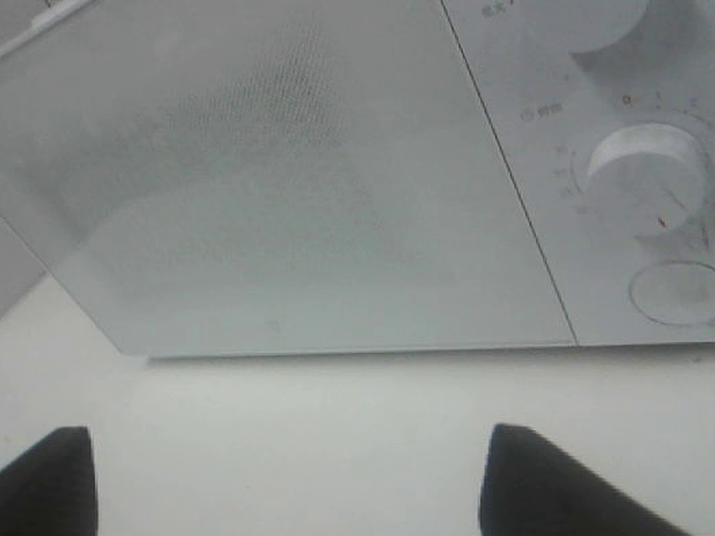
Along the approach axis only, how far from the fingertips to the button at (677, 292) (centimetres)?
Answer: 15.5 cm.
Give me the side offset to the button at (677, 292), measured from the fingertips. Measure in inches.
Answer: Right: 6.4 in.
